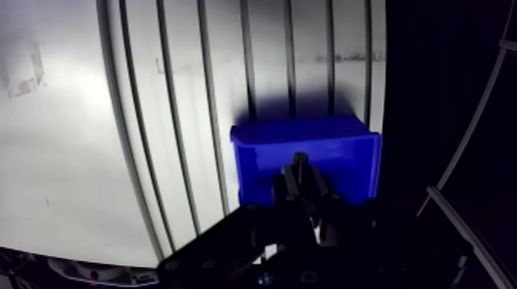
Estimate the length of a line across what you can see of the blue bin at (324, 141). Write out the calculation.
Actual size ≈ 16.7 cm
Edges: (237, 161), (379, 160)
Size in the image = √((379 - 237)² + (161 - 160)²) = 142 px
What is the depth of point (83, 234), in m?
0.447
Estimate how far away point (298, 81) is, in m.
0.348
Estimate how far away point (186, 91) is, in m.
0.355
